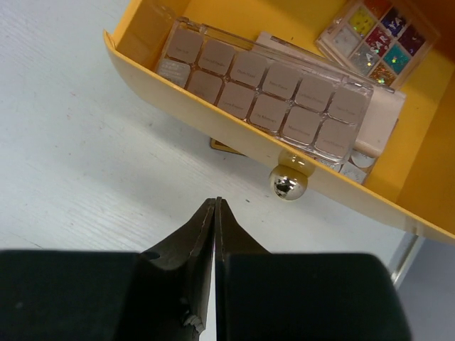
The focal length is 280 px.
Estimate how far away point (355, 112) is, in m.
0.170
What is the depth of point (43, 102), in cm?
26.0
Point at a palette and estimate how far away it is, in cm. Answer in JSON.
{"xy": [307, 104], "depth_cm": 17.0}
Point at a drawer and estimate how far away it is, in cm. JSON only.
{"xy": [407, 193], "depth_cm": 21.1}
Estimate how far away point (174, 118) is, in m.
0.282
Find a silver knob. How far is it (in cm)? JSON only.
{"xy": [288, 182], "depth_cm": 15.6}
